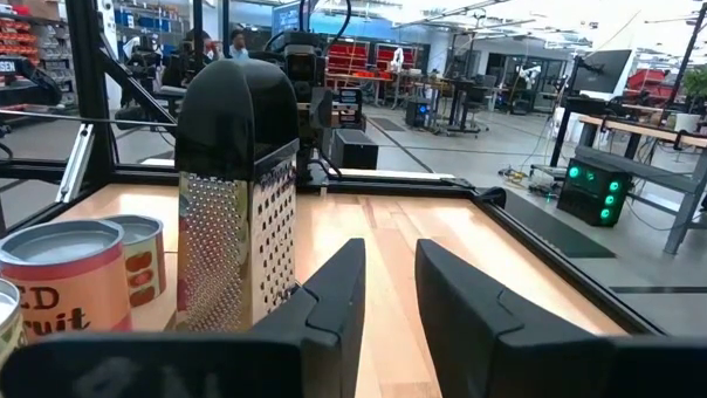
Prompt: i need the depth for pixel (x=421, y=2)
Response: approximately 5.154m

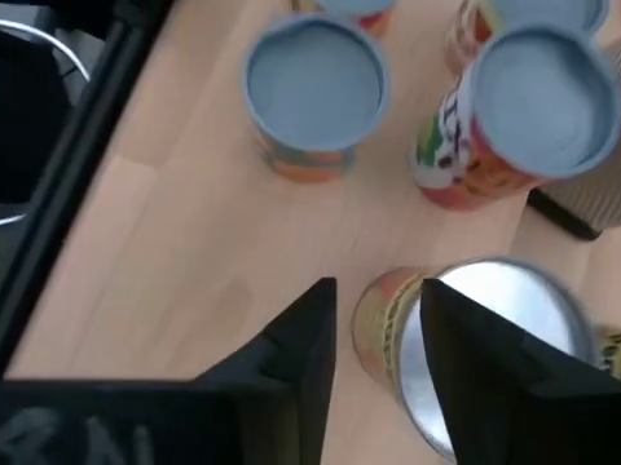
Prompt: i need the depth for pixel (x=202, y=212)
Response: approximately 0.226m

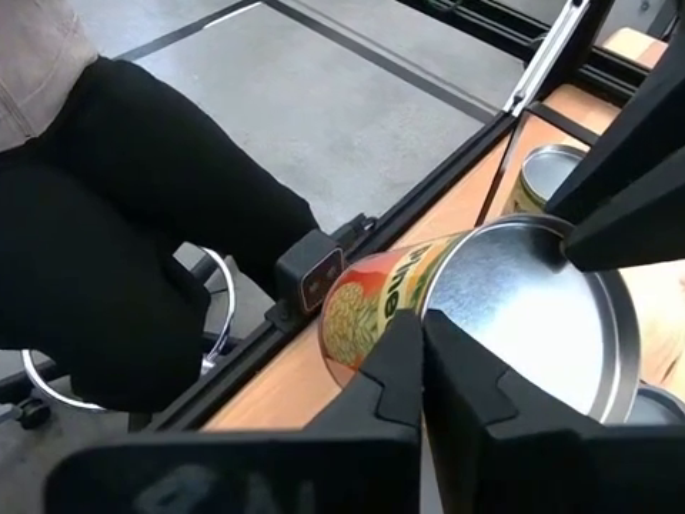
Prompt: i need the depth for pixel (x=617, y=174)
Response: approximately 0.119m

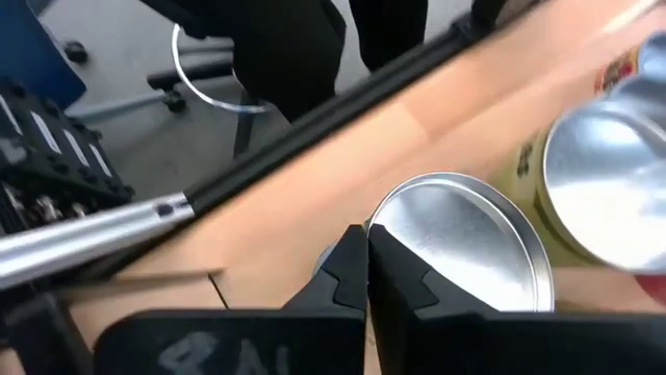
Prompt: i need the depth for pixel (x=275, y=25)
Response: approximately 0.482m

